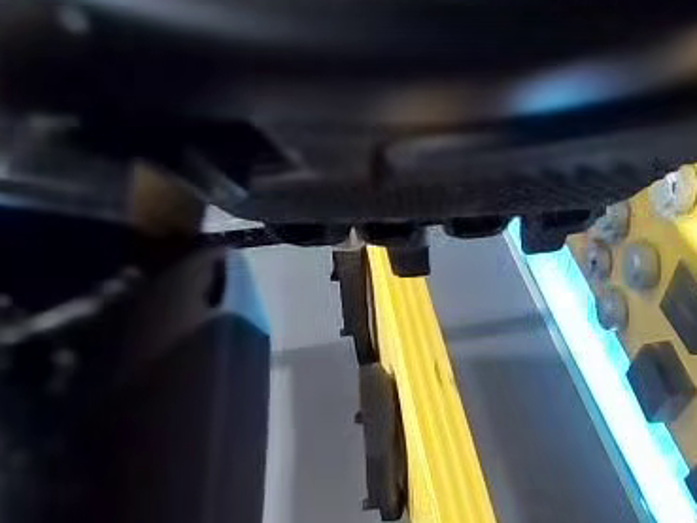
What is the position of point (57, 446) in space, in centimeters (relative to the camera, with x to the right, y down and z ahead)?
(-2.2, 1.4, 4.4)

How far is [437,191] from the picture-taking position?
0.071 metres

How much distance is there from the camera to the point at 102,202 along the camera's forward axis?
0.185ft

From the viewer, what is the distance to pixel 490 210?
0.078 m

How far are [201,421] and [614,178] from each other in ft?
0.179

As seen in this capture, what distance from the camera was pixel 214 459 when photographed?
0.058 metres

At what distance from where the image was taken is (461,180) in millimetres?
68

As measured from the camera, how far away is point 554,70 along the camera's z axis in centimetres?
5.3

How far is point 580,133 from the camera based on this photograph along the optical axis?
2.34 inches

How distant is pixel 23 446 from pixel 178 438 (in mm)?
15

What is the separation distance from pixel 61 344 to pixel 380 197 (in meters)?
0.041

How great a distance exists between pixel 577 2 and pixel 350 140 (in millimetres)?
23

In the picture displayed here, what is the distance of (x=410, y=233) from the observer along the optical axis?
0.348 ft

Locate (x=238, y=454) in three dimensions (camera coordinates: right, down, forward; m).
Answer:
(-0.012, 0.022, 0.062)

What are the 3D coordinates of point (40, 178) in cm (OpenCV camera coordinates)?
(-2.9, -0.7, 5.7)

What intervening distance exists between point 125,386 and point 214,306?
0.013 m

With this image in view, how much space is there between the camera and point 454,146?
61mm
